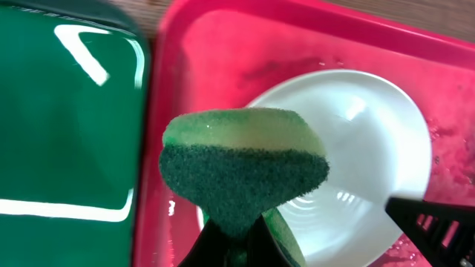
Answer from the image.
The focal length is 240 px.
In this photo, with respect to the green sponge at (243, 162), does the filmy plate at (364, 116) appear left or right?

right

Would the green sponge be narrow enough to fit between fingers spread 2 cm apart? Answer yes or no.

No

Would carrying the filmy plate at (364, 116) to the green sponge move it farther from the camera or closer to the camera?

closer

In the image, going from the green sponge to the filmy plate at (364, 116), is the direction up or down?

up

